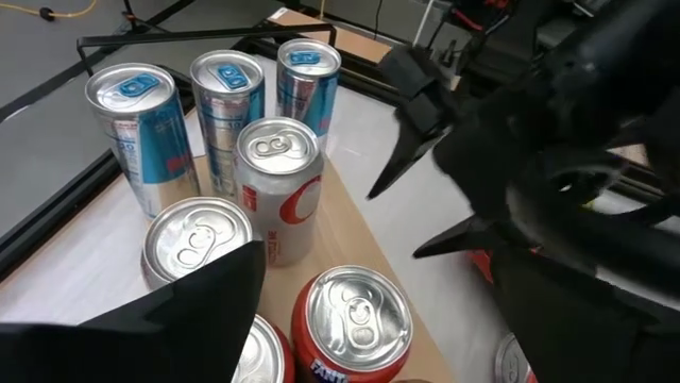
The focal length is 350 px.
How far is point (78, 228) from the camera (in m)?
0.339
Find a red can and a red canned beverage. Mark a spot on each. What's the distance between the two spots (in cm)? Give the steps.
Red can: at (266, 362), depth ≈ 15.1 cm
Red canned beverage: at (353, 323), depth ≈ 16.8 cm
Difference across the image ≈ 4.1 cm
Depth difference = 16.8 − 15.1 = 1.7 cm
Total distance = √(difference across the image² + depth difference²) = √(4.1² + 1.7²) = 4.4 cm
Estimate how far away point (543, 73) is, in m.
0.174
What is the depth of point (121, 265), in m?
0.325
